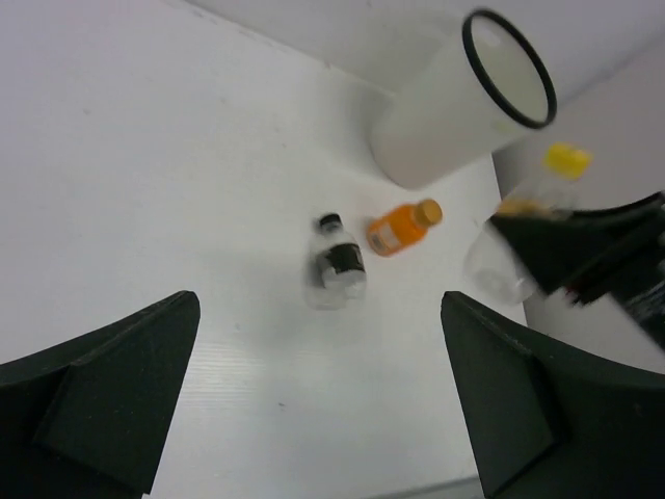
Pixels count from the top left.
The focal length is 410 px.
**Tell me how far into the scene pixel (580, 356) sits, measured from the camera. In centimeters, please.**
8.5 cm

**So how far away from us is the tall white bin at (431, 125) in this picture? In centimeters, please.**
60.2 cm

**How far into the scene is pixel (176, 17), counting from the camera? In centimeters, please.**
58.0 cm

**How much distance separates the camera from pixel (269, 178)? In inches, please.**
22.8 in

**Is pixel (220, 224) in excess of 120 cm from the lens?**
no

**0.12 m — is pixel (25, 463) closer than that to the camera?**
yes

